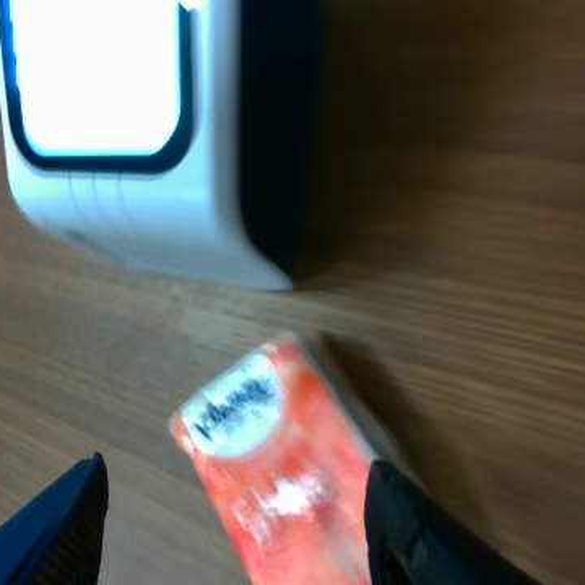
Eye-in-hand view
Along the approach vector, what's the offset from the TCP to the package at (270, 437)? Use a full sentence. In the gripper's forward direction, the gap from the tips to the package at (270, 437) measures 2 in.
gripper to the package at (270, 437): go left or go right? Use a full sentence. With respect to the fingers, the package at (270, 437) is located on the right.
